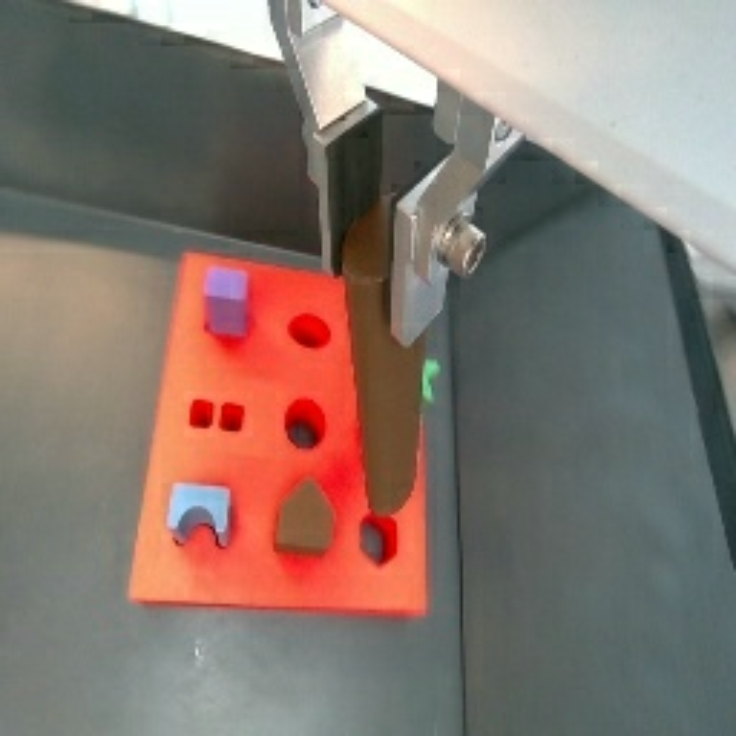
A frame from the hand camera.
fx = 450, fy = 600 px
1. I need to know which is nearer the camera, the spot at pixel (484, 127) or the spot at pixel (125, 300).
the spot at pixel (484, 127)
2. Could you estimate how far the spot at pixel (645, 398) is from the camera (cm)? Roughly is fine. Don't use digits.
thirty-seven centimetres
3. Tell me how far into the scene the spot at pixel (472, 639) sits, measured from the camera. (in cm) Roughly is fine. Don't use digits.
forty centimetres
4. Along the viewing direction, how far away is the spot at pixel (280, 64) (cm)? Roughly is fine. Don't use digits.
thirty-nine centimetres
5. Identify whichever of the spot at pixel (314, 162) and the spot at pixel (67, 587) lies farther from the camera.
the spot at pixel (67, 587)
